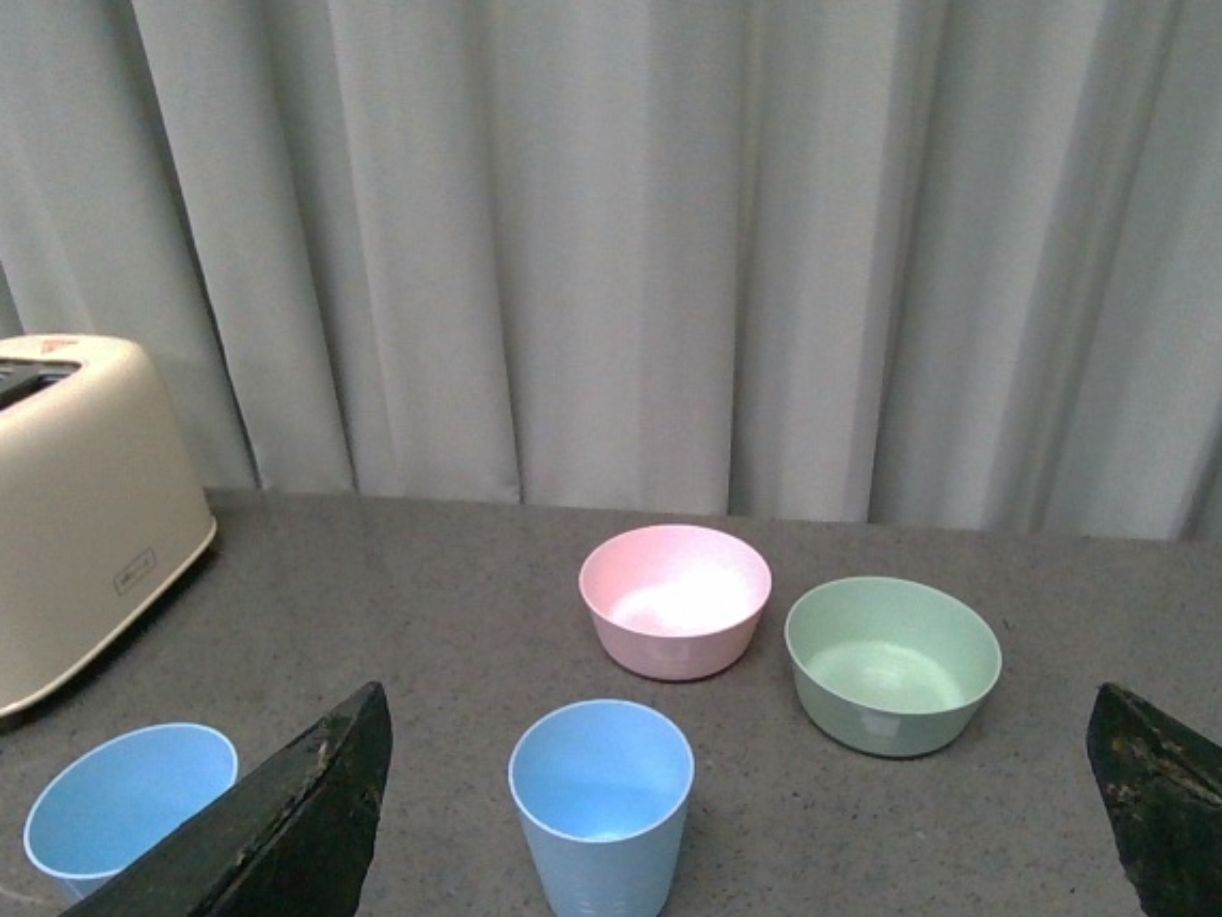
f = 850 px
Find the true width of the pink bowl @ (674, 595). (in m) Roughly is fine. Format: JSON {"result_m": 0.11}
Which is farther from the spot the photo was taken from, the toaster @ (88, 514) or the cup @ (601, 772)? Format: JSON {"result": "toaster"}
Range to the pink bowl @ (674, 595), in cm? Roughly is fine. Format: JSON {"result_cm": 59}
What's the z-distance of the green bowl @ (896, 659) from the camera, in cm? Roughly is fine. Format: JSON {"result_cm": 53}
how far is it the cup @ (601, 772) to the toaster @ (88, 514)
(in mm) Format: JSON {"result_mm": 356}
